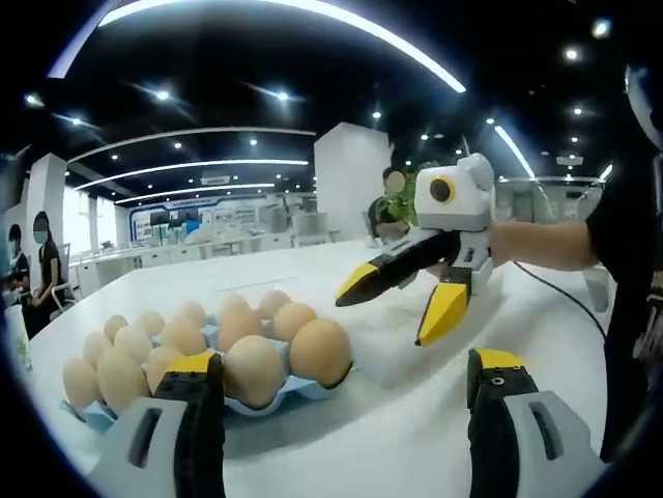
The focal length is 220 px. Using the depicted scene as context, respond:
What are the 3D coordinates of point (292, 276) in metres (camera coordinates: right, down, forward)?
(-0.114, 0.056, 0.512)

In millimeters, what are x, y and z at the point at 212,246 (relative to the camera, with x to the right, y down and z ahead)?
(-1587, -80, 2398)

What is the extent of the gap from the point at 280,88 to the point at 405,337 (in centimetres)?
347.6

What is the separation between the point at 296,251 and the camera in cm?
96.4

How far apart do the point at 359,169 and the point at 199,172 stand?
4.25 metres

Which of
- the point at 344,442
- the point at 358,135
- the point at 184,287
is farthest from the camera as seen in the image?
the point at 358,135

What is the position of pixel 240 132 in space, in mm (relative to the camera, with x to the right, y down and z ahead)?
(-1910, -2298, 3427)

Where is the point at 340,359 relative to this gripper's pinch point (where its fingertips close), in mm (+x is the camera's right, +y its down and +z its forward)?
(2, 18, 5)

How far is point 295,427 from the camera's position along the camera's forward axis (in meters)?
0.10

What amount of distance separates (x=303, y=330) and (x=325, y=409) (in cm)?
5.9

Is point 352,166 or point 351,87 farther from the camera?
point 352,166

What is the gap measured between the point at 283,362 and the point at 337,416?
51 mm

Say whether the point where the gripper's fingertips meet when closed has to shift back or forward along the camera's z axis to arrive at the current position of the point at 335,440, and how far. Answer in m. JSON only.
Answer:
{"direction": "back", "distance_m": 0.031}

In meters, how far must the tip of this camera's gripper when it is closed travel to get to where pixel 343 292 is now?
0.06

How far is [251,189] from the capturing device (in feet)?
18.06

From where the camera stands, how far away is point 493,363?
75 mm

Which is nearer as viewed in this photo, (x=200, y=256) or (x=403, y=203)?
(x=403, y=203)

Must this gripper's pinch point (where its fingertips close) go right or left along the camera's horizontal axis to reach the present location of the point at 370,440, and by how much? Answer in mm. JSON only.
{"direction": "right", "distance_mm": 20}

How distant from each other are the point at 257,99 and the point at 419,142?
130.60 inches

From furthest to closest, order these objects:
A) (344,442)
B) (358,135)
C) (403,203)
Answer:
(358,135)
(403,203)
(344,442)

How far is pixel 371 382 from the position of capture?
0.15 meters

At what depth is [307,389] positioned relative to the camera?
0.381 ft

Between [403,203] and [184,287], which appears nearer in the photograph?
[184,287]

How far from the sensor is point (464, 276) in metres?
0.14

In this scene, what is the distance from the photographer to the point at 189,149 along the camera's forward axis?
3418 millimetres

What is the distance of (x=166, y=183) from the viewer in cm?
440.0

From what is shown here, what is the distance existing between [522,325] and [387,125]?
4275mm
